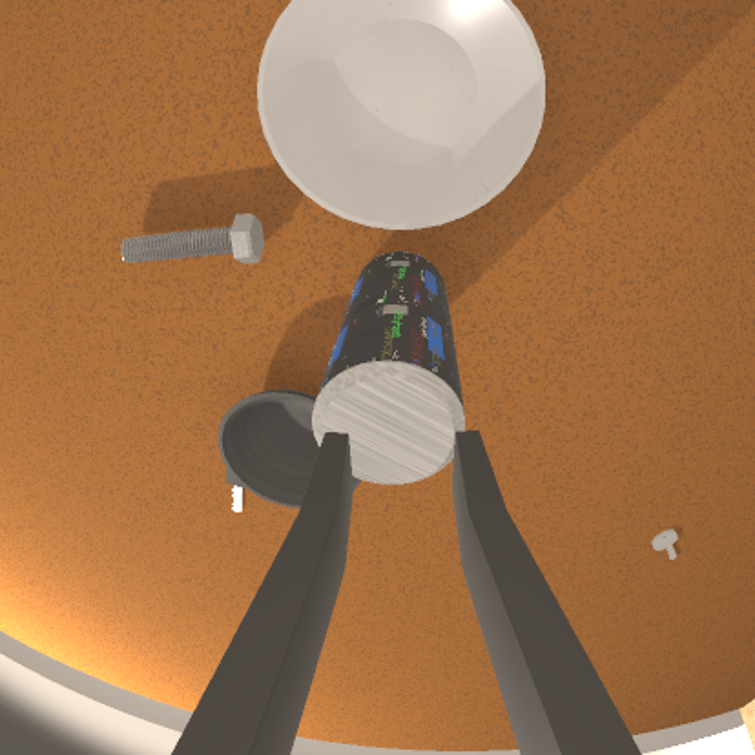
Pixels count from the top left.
<question>In the gripper's frame, what is the left/right and up/down move toward the key @ (236,491)? Roughly is fine.</question>
<answer>left: 0.13 m, down: 0.18 m</answer>
<question>My hand camera: how far up or down to the key @ (666,542) from my aim? Roughly is fine.</question>
<answer>down: 0.25 m</answer>
<question>Which direction along the image's vertical axis must the gripper shift to point at the plate @ (402,90)?</question>
<answer>up</answer>
